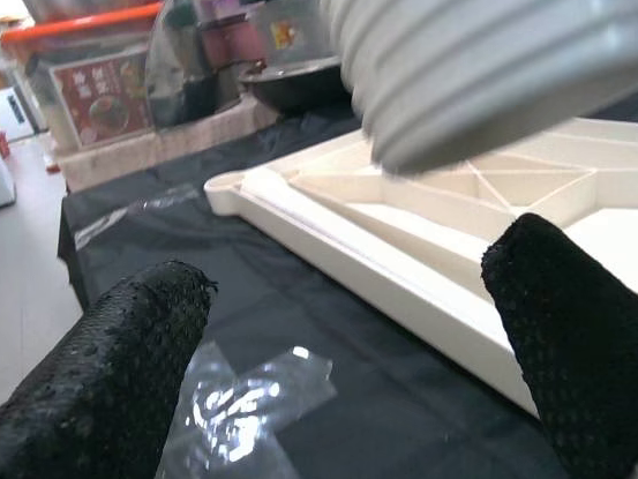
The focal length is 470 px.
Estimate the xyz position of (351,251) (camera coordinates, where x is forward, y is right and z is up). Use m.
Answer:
(0.360, 0.025, -0.008)

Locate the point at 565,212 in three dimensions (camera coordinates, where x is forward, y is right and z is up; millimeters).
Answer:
(382, 203, 22)

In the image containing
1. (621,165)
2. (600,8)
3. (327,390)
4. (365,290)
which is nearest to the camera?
(600,8)

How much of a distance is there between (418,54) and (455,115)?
12 mm

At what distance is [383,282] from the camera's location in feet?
1.063

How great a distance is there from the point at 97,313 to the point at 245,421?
22.0 centimetres

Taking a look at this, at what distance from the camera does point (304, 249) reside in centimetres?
41.9

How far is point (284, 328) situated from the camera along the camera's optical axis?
0.345 m

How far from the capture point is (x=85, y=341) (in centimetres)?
6.6

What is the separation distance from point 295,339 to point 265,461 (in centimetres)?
9.9

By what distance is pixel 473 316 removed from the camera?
0.877 ft

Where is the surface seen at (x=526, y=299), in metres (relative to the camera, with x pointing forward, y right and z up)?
(0.083, 0.037, -0.011)

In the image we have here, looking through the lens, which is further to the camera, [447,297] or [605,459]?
[447,297]

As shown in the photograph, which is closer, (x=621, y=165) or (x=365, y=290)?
(x=365, y=290)

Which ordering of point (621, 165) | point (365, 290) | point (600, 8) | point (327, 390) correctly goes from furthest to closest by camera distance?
point (621, 165) → point (365, 290) → point (327, 390) → point (600, 8)

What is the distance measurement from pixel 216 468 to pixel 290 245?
230 mm

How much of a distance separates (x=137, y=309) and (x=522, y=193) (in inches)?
16.07

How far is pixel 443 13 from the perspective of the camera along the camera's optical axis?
0.069 meters

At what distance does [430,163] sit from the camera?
8.2 centimetres

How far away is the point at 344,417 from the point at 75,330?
0.715 ft

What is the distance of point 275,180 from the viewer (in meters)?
0.502

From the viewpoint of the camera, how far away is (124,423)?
2.56 inches
